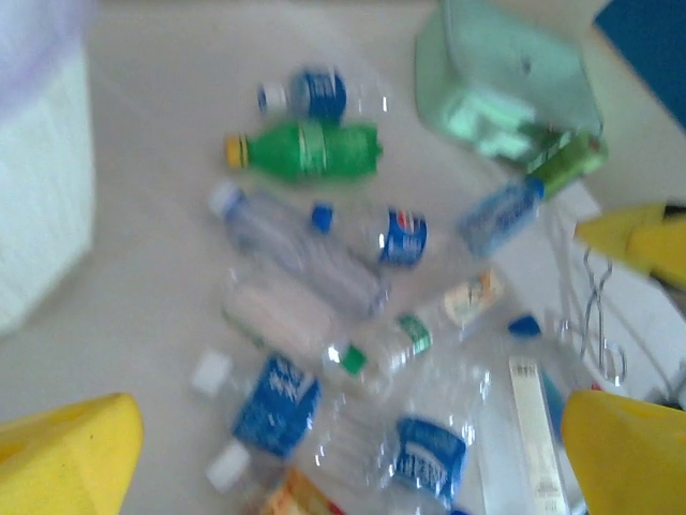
How should the TCP move, along its own three axes, to reach the blue label at x=432, y=453?
=> Right: 6.6 cm, down: 20.5 cm, forward: 15.7 cm.
Along the approach vector, what's the offset from the TCP to the green bottle at x=296, y=150?
=> 34.5 cm.
Does reaching the green bottle at x=296, y=150 mean moving the hand left or right?
=> Left.
